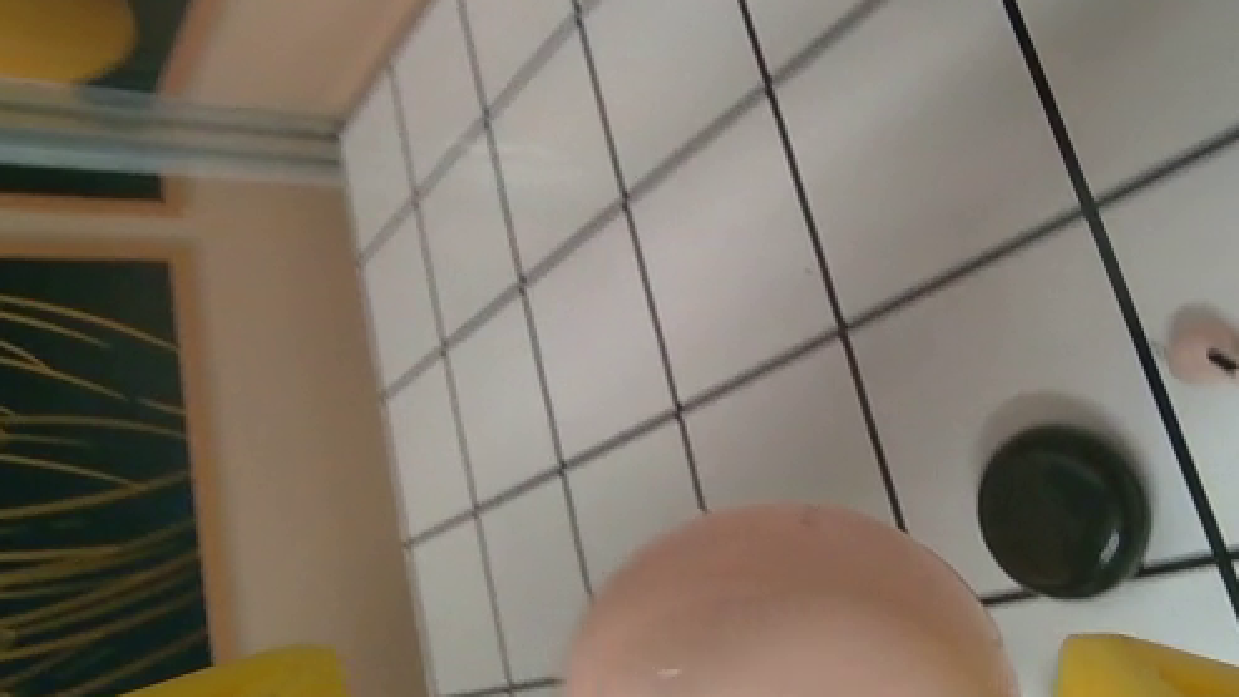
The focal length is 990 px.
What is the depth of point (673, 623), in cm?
9.9
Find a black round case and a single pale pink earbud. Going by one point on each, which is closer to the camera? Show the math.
Black round case: at (1064, 510), depth ≈ 27.2 cm
Single pale pink earbud: at (1232, 359), depth ≈ 24.3 cm
Compare the depths: 24.3 < 27.2
Closer: single pale pink earbud
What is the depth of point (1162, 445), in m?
0.267
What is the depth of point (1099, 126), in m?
0.279
